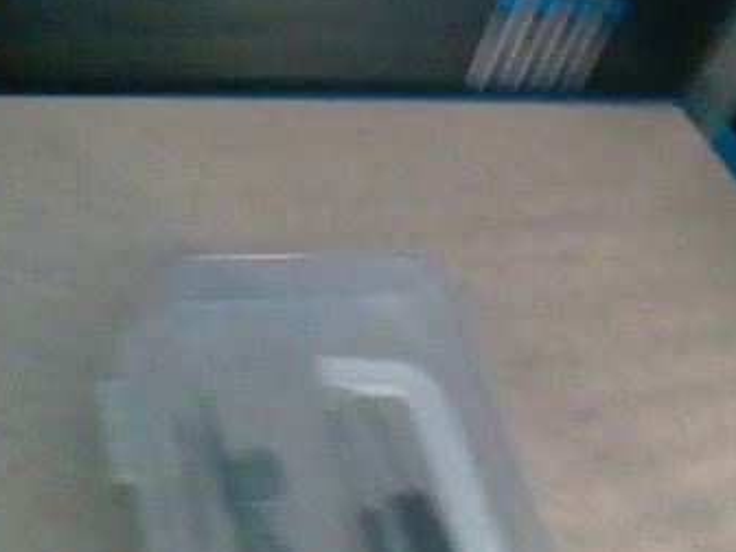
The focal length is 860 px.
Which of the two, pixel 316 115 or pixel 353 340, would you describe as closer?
pixel 353 340

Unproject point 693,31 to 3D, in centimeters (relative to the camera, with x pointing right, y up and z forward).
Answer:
(31.3, 23.4, 81.4)

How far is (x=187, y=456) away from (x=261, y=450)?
31 millimetres

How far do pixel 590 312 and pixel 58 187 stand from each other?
1.197 ft

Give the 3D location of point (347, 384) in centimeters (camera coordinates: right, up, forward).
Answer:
(-0.9, -4.7, 36.5)

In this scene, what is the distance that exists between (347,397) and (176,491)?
0.080m

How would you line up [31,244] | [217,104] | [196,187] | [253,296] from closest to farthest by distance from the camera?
1. [253,296]
2. [31,244]
3. [196,187]
4. [217,104]

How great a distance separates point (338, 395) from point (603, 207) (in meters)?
0.400

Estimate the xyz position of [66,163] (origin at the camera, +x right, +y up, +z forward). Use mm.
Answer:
(-191, 71, 562)

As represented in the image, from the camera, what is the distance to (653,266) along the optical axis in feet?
2.160

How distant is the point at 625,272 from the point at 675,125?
0.789ft

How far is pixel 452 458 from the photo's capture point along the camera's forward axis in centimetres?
34.1

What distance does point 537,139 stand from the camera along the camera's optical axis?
728mm

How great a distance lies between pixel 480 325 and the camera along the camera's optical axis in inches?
22.27

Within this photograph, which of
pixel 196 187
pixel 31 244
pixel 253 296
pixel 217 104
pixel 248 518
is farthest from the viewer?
pixel 217 104

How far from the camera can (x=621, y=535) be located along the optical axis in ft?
1.587

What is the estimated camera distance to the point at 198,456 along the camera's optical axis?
1.192ft

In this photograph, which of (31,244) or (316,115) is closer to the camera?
(31,244)

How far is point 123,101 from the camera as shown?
0.615 meters

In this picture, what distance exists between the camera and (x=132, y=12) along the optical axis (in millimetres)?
603

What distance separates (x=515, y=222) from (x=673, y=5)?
0.970 ft

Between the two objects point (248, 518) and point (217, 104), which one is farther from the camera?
point (217, 104)

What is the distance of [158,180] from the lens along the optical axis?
57.4 centimetres
